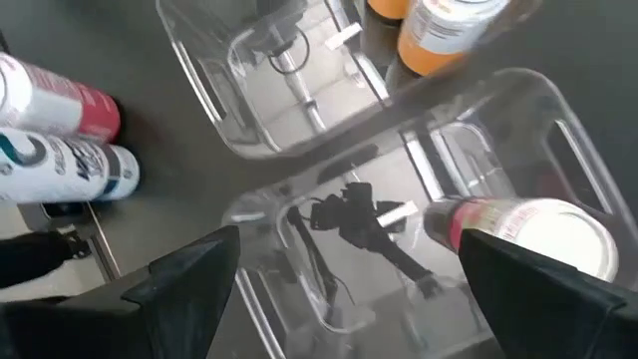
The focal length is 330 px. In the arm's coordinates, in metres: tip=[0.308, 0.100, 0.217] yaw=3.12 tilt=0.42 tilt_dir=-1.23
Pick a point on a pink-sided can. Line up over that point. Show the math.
Pink-sided can: pixel (50, 105)
Spot straight below the gripper: (364, 206)
Error right in the image ≈ -0.255 m
Error up in the image ≈ 0.085 m
Image right, in the arm's axes = (cos(yaw), sin(yaw)) = (cos(3.12), sin(3.12)) = (-1.000, 0.022)
Image up, in the arm's axes = (-sin(yaw), cos(yaw)) = (-0.022, -1.000)
Move = error right * image right + error up * image up = -0.255 * (-1.000, 0.022) + 0.085 * (-0.022, -1.000) = (0.253, -0.091) m
Goal = tip + move = (0.308, 0.100) + (0.253, -0.091) = (0.561, 0.009) m
Distance to move = sqrt(0.253^2 + (-0.091)^2) = 0.269 m
Lined up to begin with (within 0.02 m)? 0.269 >= 0.02, so no
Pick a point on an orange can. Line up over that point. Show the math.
Orange can: pixel (446, 24)
Spot straight below the gripper: (364, 206)
Error right in the image ≈ 0.056 m
Error up in the image ≈ 0.127 m
Image right, in the arm's axes = (cos(yaw), sin(yaw)) = (cos(3.12), sin(3.12)) = (-1.000, 0.022)
Image up, in the arm's axes = (-sin(yaw), cos(yaw)) = (-0.022, -1.000)
Move = error right * image right + error up * image up = 0.056 * (-1.000, 0.022) + 0.127 * (-0.022, -1.000) = (-0.059, -0.126) m
Goal = tip + move = (0.308, 0.100) + (-0.059, -0.126) = (0.249, -0.026) m
Distance to move = sqrt((-0.059)^2 + (-0.126)^2) = 0.139 m
Lined up to begin with (within 0.02 m)? 0.139 >= 0.02, so no
